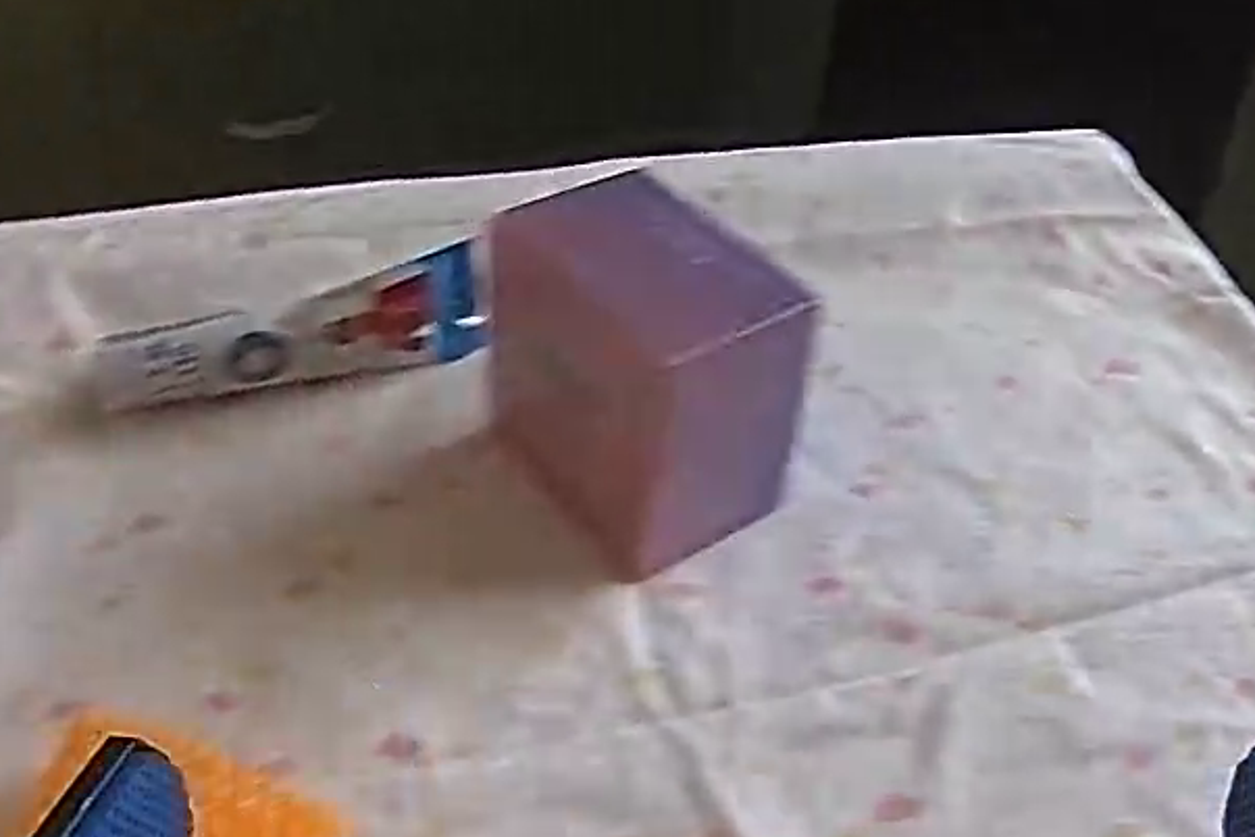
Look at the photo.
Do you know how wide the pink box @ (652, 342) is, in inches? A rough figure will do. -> That'd be about 4 inches.
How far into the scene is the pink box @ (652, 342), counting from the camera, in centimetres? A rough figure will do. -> Roughly 31 centimetres.
